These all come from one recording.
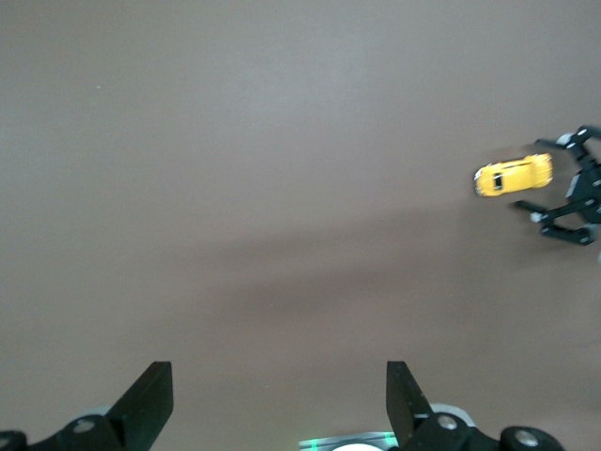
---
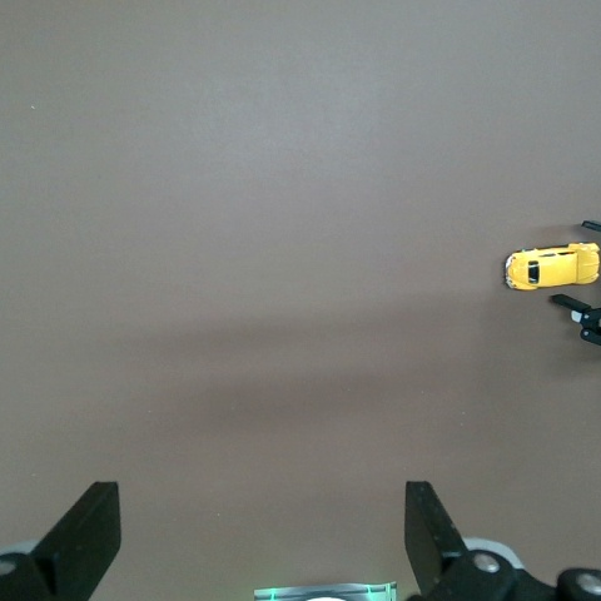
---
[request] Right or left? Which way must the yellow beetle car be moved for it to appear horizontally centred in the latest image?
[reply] Left.
